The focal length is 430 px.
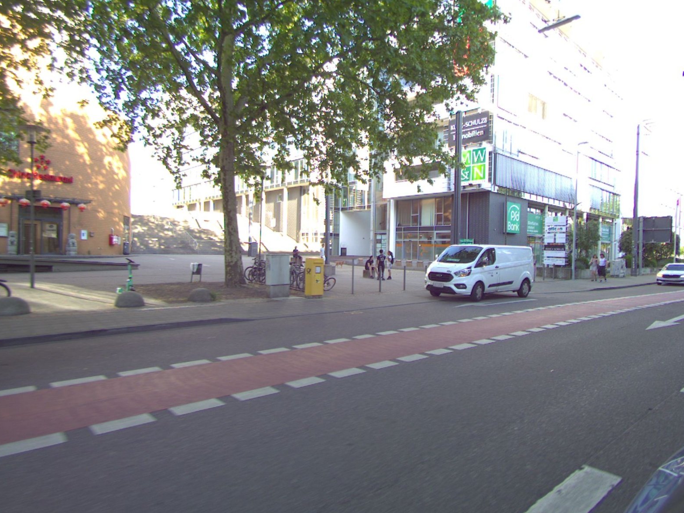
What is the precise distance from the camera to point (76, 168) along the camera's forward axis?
29.8m

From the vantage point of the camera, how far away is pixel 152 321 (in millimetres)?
8865

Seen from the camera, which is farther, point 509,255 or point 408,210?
point 408,210

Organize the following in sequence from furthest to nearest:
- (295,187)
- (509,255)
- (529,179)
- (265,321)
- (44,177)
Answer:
1. (295,187)
2. (529,179)
3. (44,177)
4. (509,255)
5. (265,321)

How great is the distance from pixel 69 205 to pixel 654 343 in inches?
1295

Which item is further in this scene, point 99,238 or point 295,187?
point 295,187

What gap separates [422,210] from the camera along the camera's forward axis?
42.0m

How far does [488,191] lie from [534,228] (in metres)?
9.89

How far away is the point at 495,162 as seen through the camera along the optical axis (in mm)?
36456

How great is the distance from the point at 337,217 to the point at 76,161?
32.9 meters

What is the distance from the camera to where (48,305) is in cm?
1067

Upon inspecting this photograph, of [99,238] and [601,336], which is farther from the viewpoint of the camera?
[99,238]

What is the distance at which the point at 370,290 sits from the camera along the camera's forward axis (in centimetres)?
1686

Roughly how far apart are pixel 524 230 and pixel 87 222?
1446 inches

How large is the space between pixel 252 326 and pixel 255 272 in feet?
32.6

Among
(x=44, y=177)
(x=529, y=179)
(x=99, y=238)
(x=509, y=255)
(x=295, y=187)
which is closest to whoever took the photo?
(x=509, y=255)

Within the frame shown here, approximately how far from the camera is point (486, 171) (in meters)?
34.8

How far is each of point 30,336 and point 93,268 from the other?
16.2 metres

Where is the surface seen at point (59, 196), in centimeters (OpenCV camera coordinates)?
(-1932, -391, 2878)

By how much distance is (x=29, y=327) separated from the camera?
25.8 feet

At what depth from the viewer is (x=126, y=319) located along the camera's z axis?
898 cm

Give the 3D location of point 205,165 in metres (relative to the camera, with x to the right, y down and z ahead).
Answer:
(-5.83, -3.71, 18.20)

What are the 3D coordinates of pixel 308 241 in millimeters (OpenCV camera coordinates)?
(-4169, -1856, 53879)
